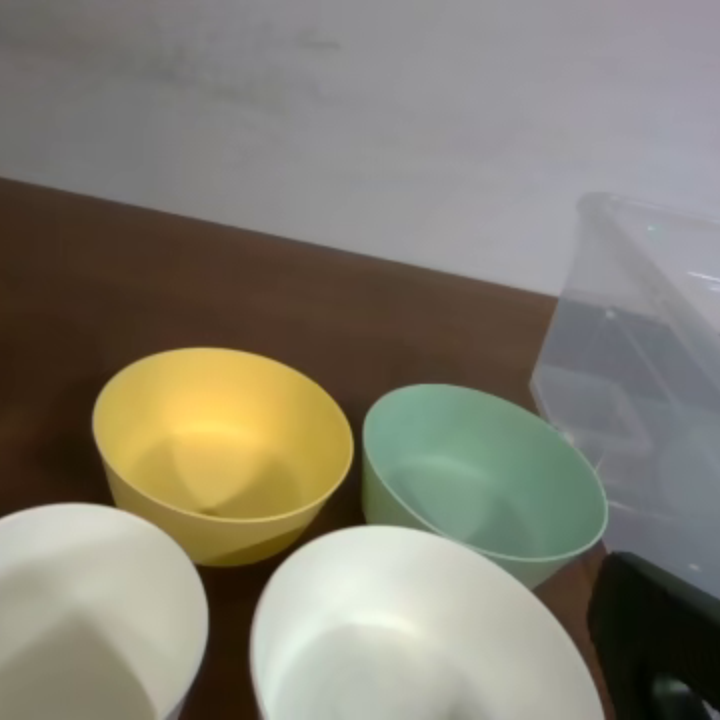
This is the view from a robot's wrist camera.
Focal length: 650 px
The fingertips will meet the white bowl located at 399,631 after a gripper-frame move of 47 millimetres to the right, 148 millimetres down and 123 millimetres forward.
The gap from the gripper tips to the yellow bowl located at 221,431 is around 266 millimetres.
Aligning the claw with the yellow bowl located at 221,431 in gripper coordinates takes 37 millimetres to the left and 120 millimetres down.
